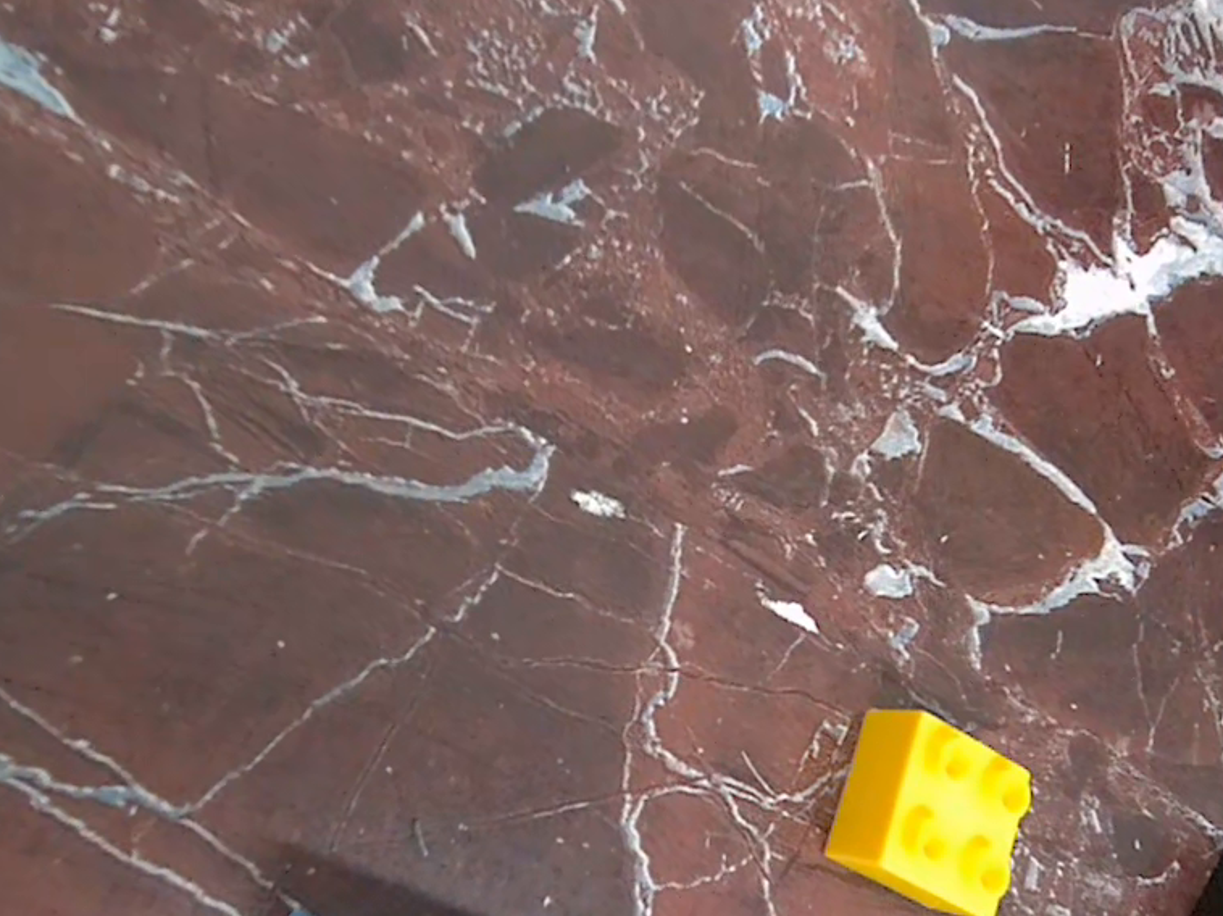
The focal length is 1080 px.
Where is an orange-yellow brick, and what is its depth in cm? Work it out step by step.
Location: (931, 805)
Edge pixels: (847, 786), (1015, 834)
Span in pixels = √((1015 - 847)² + (834 - 786)²) = 175 px
Physical span ≈ 3.6 cm
Depth = focal length · physical span / span in pixels = 1080 · 3.6 / 175 = 22.2 cm
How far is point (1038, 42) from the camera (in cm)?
28.1
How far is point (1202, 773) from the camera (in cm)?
28.4
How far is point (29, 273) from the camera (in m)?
0.18
